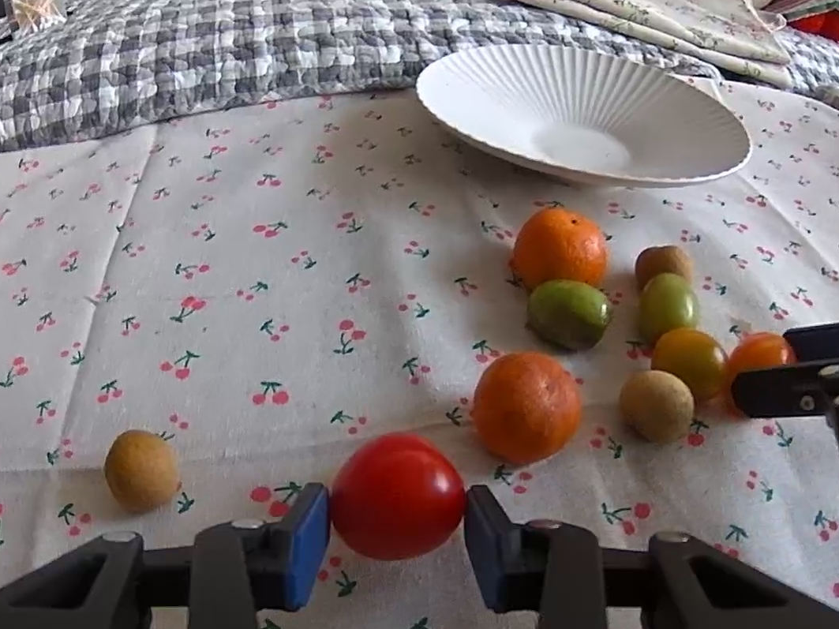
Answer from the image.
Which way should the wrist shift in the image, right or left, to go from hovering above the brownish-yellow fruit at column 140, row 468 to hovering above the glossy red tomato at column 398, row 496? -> right
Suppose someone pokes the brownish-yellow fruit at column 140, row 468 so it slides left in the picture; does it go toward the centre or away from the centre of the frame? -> away from the centre
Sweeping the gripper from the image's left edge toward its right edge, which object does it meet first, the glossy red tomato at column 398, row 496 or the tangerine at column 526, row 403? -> the glossy red tomato
